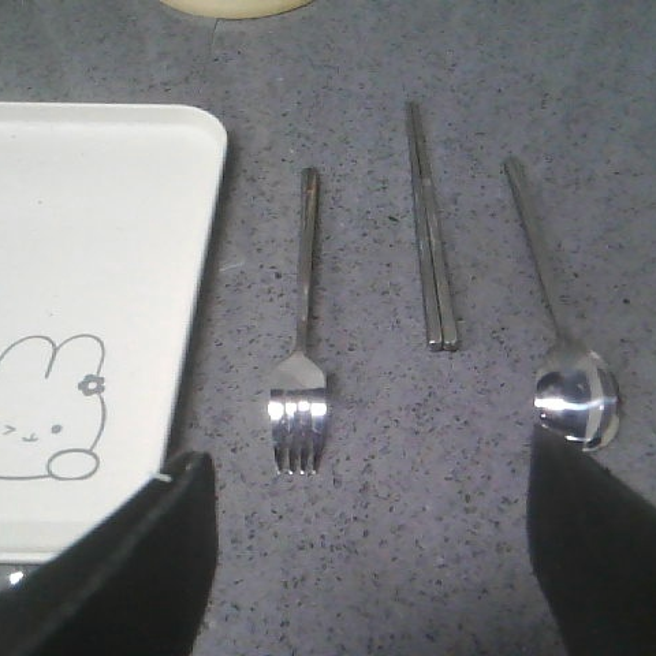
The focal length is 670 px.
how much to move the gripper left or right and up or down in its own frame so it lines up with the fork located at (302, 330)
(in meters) The alignment correction needed for the fork located at (302, 330) in the end effector's frame is 0.033m to the left and 0.048m down.
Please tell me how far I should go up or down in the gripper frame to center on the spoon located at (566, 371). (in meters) In the gripper frame, the vertical correction needed to align with the spoon located at (566, 371) is 0.061m down.
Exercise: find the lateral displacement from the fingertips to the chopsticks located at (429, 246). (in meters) My estimate is 0.030m to the right.
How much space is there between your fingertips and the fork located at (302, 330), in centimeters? The fingertips are 20.5cm from the fork located at (302, 330).
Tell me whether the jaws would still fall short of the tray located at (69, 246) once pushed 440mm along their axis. no
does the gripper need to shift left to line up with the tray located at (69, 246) yes
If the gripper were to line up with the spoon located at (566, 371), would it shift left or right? From what I can see, right.
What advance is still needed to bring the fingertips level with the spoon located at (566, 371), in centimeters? It's 17.9cm.
